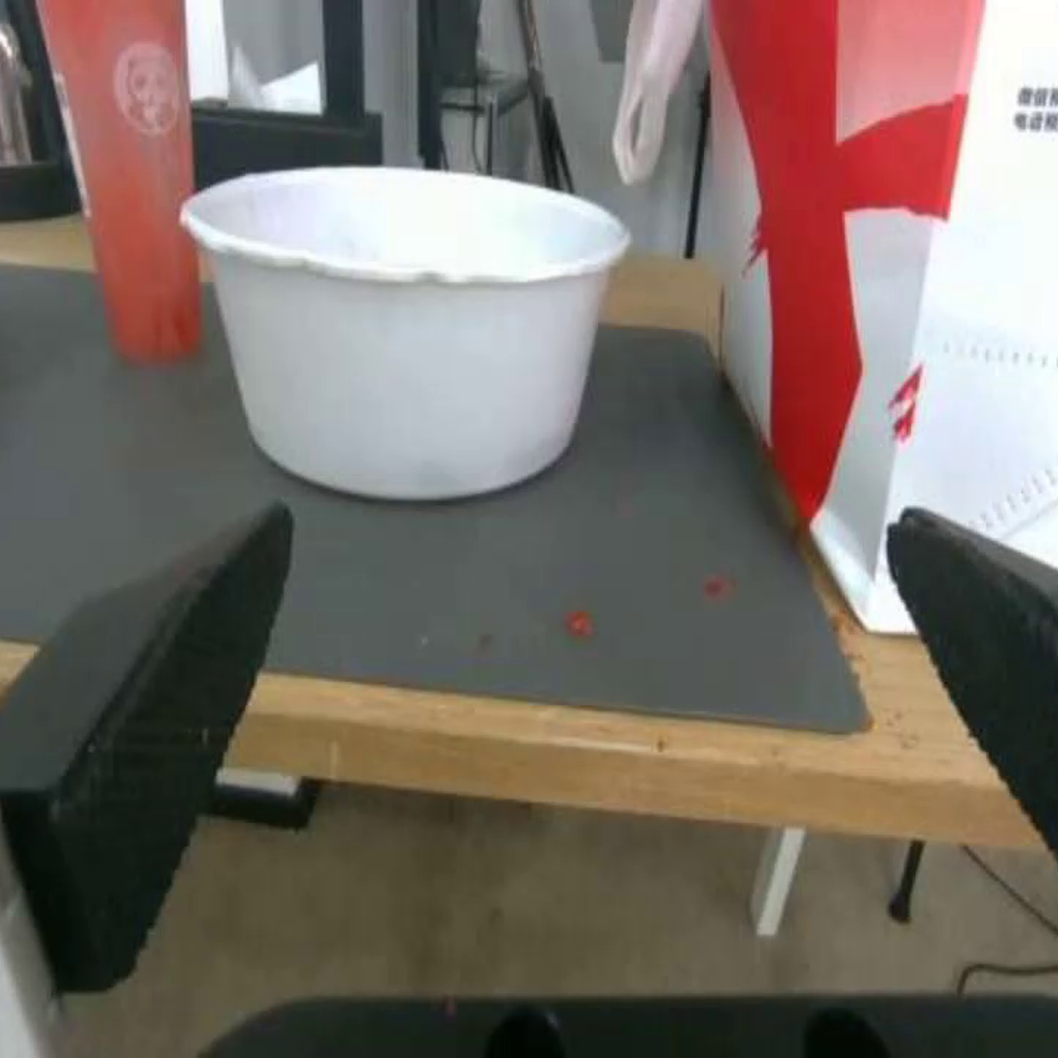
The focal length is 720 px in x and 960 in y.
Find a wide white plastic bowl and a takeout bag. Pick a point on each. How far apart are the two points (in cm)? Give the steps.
Wide white plastic bowl: at (412, 310), depth ≈ 30.5 cm
Takeout bag: at (970, 203), depth ≈ 25.0 cm
Offset across the image ≈ 20.6 cm
Depth offset = 30.5 - 25.0 = 5.5 cm
Straight-line distance = sqrt(offset across the image^2 + depth offset^2) = sqrt(20.6^2 + 5.5^2) = 21.3 cm
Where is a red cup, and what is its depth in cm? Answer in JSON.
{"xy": [113, 49], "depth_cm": 40.3}
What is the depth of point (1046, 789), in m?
0.09
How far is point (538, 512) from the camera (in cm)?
36.2
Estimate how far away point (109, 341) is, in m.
0.49
